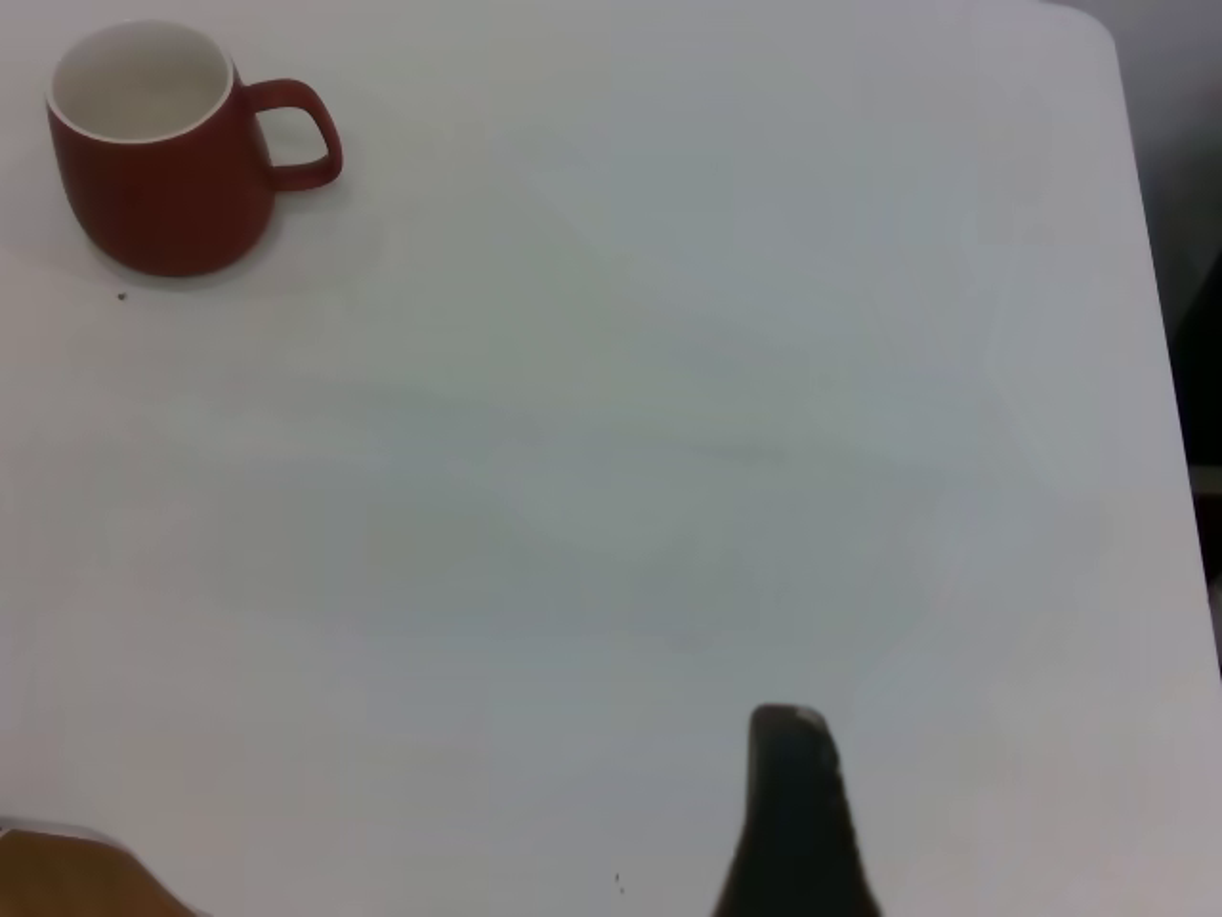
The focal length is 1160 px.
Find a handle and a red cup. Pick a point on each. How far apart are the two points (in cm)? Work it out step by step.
Handle: at (277, 94), depth ~ 55.5 cm
Red cup: at (172, 180), depth ~ 50.9 cm
Difference across the image ~ 6.2 cm
Depth difference = 55.5 - 50.9 = 4.6 cm
Total distance = sqrt(difference across the image**2 + depth difference**2) = sqrt(6.2**2 + 4.6**2) = 7.7 cm
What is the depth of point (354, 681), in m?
0.475
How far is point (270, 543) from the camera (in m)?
0.502
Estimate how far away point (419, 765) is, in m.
0.460
